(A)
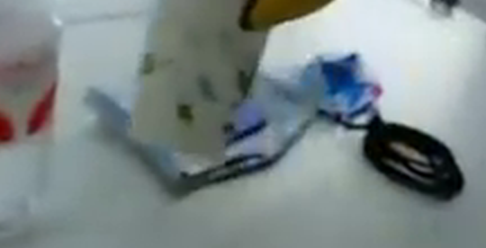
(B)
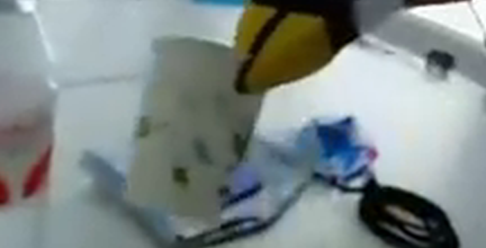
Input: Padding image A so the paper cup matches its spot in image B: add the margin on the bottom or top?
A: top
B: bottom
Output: A
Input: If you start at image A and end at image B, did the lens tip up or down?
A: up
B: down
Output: A
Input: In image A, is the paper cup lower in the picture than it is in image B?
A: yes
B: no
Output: B
